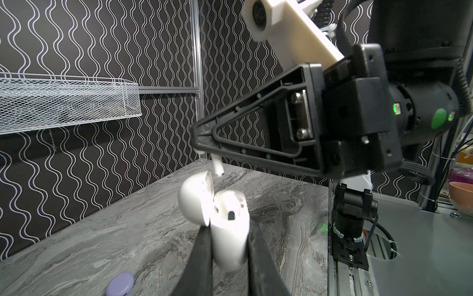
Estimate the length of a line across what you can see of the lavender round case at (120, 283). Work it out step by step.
Physical span ≈ 5.0 cm
Edge pixels: (109, 283), (134, 283)
Apparent span = 134 - 109 = 25 px
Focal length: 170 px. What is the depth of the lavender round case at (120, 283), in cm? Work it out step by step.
Distance = focal length × physical span / apparent span = 170 × 5.0 / 25 = 34.0 cm
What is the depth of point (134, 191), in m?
0.739
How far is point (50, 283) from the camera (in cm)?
36.3
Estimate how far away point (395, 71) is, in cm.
13.1
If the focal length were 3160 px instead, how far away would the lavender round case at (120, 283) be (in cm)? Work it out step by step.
Distance = focal length × physical span / apparent span = 3160 × 5.0 / 25 = 632.0 cm
